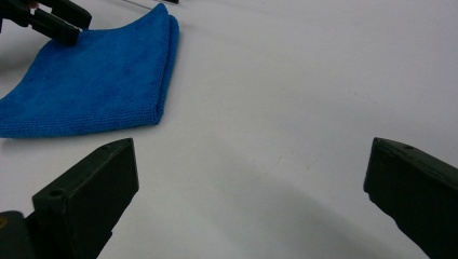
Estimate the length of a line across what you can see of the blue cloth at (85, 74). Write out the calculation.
Actual size ≈ 16.9 cm
Edges: (19, 84), (173, 61)
Size in the image = √((173 - 19)² + (84 - 61)²) = 156 px
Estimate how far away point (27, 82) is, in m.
0.25
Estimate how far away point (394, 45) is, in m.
0.20
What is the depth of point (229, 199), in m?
0.15
